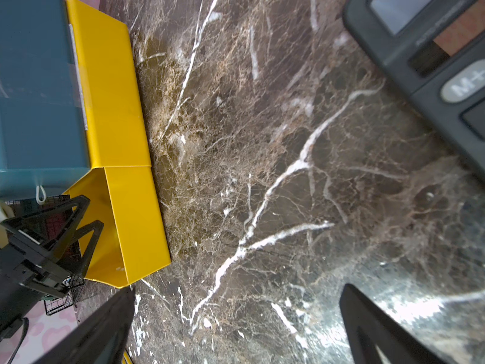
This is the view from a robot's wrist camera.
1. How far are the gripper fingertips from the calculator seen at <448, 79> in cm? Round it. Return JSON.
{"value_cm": 13}
